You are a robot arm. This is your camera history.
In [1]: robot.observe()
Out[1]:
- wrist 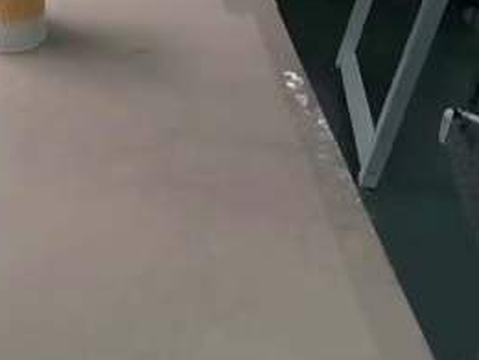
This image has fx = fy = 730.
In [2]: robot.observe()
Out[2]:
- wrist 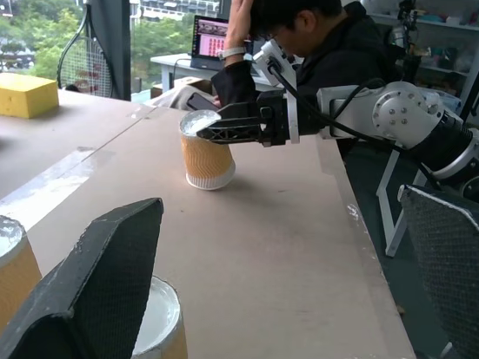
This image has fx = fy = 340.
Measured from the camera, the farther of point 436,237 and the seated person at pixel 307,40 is the seated person at pixel 307,40.
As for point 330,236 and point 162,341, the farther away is point 330,236.
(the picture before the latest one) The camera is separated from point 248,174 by 374 mm.
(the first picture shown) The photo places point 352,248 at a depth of 344 mm.
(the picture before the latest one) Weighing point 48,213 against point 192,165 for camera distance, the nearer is point 48,213.
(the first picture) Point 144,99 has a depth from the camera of 414 mm.
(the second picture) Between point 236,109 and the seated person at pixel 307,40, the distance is 548 mm.
